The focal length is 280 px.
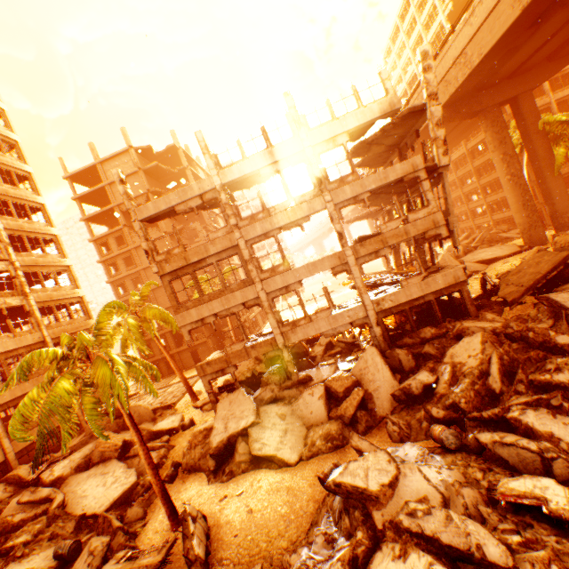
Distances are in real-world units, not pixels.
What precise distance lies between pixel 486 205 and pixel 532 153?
2292cm

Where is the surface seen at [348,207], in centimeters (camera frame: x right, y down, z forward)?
(1569, -1872, 6925)

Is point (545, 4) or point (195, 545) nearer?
point (195, 545)

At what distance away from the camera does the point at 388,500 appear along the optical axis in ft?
22.3

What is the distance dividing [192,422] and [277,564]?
1172cm

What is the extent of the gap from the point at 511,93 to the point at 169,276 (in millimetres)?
32536

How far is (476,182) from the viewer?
152 ft

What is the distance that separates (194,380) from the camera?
29.1 metres

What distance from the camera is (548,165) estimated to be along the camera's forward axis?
25516mm

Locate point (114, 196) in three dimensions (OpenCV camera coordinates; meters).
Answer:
(-23.40, -12.03, 39.09)

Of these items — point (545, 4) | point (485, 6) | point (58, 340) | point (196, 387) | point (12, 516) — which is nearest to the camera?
point (12, 516)

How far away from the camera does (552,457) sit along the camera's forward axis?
620cm

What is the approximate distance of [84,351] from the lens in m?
11.0

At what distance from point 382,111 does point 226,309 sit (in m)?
13.0

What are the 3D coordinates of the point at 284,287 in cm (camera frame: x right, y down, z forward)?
(2, 17, 1527)

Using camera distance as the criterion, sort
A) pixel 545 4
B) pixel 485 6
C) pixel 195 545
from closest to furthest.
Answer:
pixel 195 545, pixel 545 4, pixel 485 6

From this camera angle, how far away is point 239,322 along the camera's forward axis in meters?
15.6

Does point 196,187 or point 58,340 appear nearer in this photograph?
point 196,187

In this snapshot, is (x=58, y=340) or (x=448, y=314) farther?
(x=58, y=340)

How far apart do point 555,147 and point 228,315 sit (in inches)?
1271

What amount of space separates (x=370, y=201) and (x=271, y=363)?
13271mm

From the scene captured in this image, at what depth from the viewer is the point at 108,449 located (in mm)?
15695

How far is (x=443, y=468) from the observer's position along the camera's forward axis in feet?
23.6
